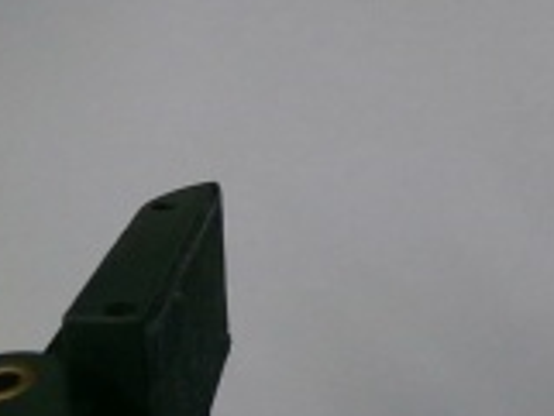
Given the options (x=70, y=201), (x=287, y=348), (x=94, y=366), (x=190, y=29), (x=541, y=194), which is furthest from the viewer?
(x=190, y=29)

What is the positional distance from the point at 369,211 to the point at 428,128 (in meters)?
0.044

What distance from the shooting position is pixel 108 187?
0.277m

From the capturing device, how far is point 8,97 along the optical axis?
1.040 ft

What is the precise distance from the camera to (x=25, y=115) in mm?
308

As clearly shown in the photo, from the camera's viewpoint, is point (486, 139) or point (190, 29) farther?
point (190, 29)

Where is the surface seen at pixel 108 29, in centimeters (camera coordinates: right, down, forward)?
(-7.4, -8.0, 33.8)

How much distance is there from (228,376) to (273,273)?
0.122 feet

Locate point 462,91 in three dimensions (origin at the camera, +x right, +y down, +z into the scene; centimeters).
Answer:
(7.2, -4.5, 28.1)

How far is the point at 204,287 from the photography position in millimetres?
91

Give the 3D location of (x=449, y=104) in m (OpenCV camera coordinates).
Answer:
(0.065, -0.039, 0.278)

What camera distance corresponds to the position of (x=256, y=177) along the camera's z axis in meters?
0.269

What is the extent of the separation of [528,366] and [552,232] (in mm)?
49

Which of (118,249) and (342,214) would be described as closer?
(118,249)

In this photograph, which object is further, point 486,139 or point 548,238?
point 486,139

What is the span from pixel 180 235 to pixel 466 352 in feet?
0.482

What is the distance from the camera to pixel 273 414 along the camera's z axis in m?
0.212

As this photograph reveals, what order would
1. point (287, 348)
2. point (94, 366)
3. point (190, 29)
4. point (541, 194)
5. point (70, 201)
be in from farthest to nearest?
point (190, 29)
point (70, 201)
point (541, 194)
point (287, 348)
point (94, 366)

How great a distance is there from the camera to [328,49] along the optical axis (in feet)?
1.011

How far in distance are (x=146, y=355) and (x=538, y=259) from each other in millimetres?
184

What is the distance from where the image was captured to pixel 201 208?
96mm

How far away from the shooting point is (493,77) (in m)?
0.284

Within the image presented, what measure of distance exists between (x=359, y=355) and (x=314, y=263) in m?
0.037
